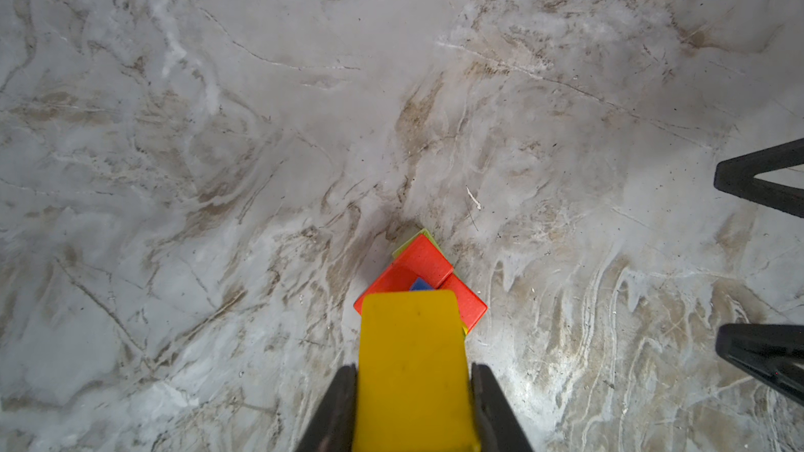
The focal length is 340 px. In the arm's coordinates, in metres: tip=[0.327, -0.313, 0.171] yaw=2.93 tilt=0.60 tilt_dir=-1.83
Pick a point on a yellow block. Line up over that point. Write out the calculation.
Yellow block: pixel (417, 441)
Going straight down, the gripper lands at: (417, 392)
Gap right in the image ≈ -0.001 m
Gap up in the image ≈ -0.004 m
Image right, in the arm's axes = (cos(yaw), sin(yaw)) = (cos(2.93), sin(2.93)) = (-0.978, 0.210)
Image up, in the arm's axes = (-sin(yaw), cos(yaw)) = (-0.210, -0.978)
Move = gap right * image right + gap up * image up = -0.001 * (-0.978, 0.210) + (-0.004) * (-0.210, -0.978) = (0.002, 0.004) m
New position = tip + move = (0.327, -0.313) + (0.002, 0.004) = (0.329, -0.309) m
Length of the move = sqrt(0.002^2 + 0.004^2) = 0.004 m
Lined up to begin with (within 0.02 m)? 0.004 < 0.02, so yes
